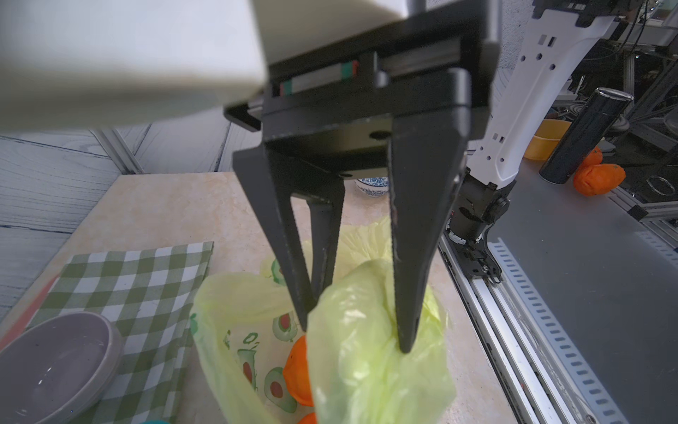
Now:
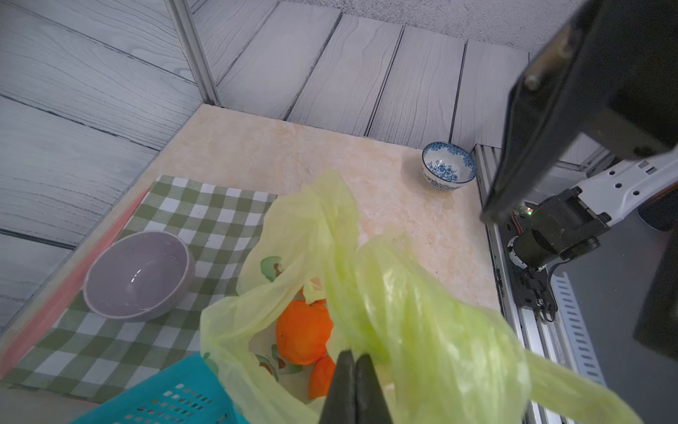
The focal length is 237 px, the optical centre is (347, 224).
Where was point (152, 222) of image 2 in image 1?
[65, 310]
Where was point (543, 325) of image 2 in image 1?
[494, 289]
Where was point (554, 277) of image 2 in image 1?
[491, 243]
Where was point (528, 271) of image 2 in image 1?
[468, 245]
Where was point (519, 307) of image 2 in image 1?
[470, 280]
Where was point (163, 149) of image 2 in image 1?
[75, 230]
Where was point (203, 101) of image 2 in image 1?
[121, 172]
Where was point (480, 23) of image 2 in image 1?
hidden
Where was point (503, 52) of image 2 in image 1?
hidden
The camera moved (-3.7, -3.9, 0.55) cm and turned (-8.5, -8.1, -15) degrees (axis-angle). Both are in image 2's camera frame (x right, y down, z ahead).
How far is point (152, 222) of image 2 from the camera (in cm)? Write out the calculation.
In image 1: (65, 310)
Lens distortion: small, but non-square pixels can throw off triangulation
Depth by eye ≈ 39.1 cm
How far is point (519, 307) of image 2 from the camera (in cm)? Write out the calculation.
In image 1: (470, 280)
Lens distortion: small
Without the rotation = (470, 280) rotated by (8.5, 8.1, 15) degrees = (495, 283)
Parallax in x = 495 - 519 = -24 px
Pixels from centre = 495 - 347 = 148 px
Depth = (focal length · move right - pixels from centre · move ahead) / parallax = (237 · (-3.7) - 148 · 0.55) / (-24) = (-876.9 - 81.4) / (-24) = -958.3 / (-24) = 39.9 cm
